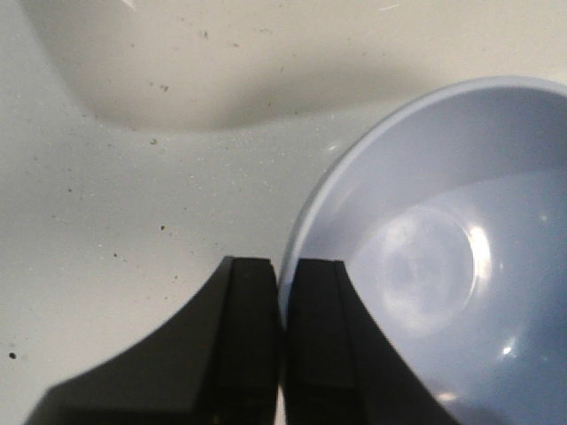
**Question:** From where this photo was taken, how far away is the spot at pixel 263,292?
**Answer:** 3.9 inches

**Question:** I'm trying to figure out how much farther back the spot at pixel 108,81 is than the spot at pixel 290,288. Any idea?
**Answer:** 3.0 inches

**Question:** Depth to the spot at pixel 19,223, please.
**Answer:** 7.5 inches

